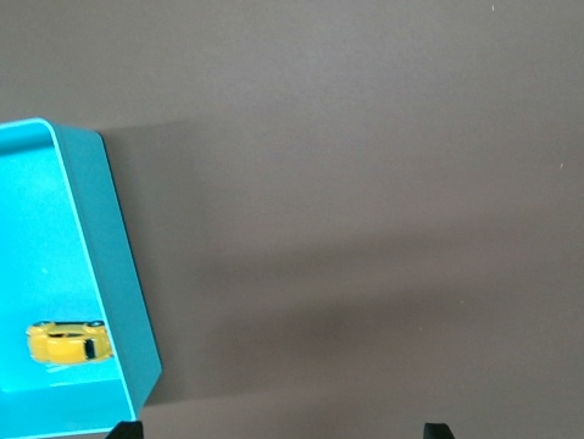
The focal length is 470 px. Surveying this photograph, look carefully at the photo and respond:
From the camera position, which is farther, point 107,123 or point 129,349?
point 107,123

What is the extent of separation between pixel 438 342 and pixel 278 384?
0.201 m

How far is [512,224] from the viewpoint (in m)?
0.507

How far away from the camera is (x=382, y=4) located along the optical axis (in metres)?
0.480

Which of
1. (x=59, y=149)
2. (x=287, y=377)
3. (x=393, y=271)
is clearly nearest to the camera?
(x=59, y=149)

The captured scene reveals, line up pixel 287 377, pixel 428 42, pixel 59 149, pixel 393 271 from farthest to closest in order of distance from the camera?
pixel 287 377 → pixel 393 271 → pixel 428 42 → pixel 59 149

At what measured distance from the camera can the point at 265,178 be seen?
52.6cm

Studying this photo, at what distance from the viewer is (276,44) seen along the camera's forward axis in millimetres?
499

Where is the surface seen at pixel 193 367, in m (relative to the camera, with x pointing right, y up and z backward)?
(-0.122, -0.184, -0.581)

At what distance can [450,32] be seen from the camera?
18.83 inches

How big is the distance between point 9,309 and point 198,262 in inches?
9.75

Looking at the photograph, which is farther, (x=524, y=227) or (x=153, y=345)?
(x=153, y=345)

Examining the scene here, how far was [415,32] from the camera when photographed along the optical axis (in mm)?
482

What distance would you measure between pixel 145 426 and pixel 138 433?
0.524m

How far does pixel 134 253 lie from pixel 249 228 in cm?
14.0

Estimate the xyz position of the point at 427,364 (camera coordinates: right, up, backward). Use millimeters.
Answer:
(162, -173, -547)

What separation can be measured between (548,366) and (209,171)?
0.455 meters

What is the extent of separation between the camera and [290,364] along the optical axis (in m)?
0.566

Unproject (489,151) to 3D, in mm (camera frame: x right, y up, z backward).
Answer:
(209, 71, -495)

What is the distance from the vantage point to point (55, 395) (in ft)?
1.906

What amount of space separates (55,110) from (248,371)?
0.370 metres

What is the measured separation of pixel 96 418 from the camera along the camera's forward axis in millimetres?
508

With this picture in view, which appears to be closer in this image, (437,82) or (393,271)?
(437,82)
